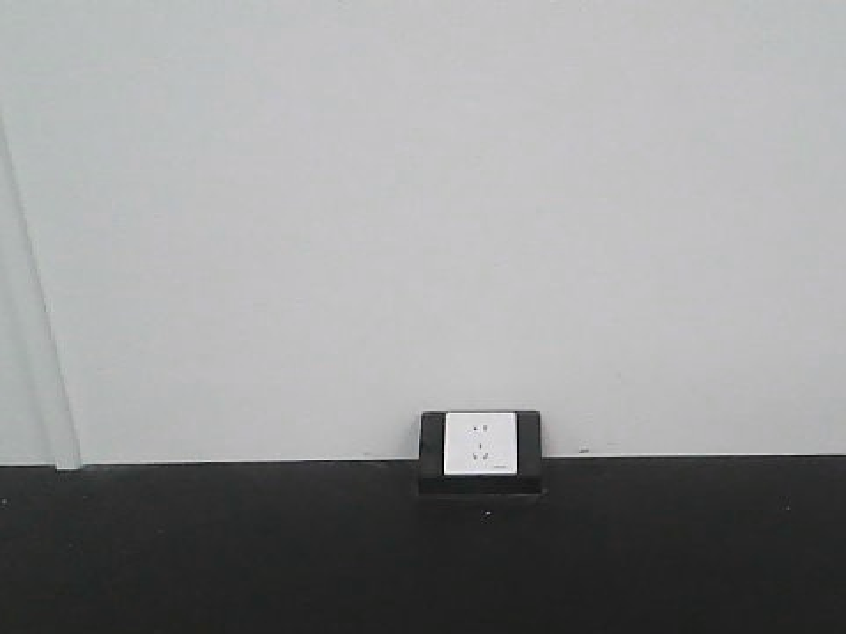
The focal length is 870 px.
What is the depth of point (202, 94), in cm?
92.5
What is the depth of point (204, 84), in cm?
92.1
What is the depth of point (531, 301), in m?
1.030
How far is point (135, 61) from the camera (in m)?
0.902
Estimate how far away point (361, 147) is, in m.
0.949
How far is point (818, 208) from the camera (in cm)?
100.1
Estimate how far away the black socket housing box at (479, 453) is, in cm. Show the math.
Edge pixels: (418, 453), (540, 453)
Actual span ≈ 14.8 cm
Apparent span = 540 - 418 = 122 px
Depth = focal length · actual span / apparent span = 870 · 14.8 / 122 = 105.5 cm
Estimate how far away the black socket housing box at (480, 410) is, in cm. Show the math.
Edge pixels: (422, 411), (538, 409)
Actual span ≈ 14.5 cm
Apparent span = √((538 - 422)² + (411 - 409)²) = 116 px
Depth = focal length · actual span / apparent span = 870 · 14.5 / 116 = 108.8 cm
